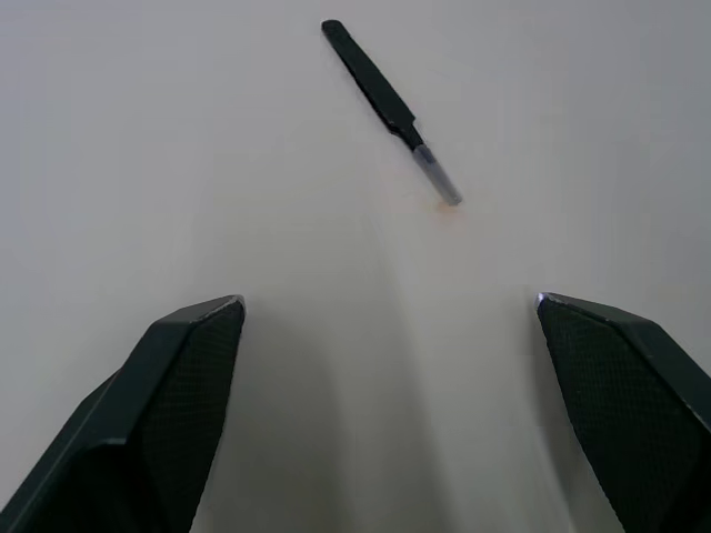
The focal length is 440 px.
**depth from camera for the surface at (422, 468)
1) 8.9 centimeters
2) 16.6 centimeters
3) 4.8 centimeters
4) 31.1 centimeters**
1

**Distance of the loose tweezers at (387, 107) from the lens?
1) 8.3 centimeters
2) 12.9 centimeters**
2

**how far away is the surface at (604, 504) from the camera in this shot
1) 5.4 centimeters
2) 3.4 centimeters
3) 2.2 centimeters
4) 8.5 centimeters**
4

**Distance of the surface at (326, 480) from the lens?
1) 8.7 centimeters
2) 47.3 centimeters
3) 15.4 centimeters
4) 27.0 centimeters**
1

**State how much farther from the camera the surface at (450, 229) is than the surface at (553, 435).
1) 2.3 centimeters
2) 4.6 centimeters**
1

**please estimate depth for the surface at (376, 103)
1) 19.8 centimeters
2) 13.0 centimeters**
2

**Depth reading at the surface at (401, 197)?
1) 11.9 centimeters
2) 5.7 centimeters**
1

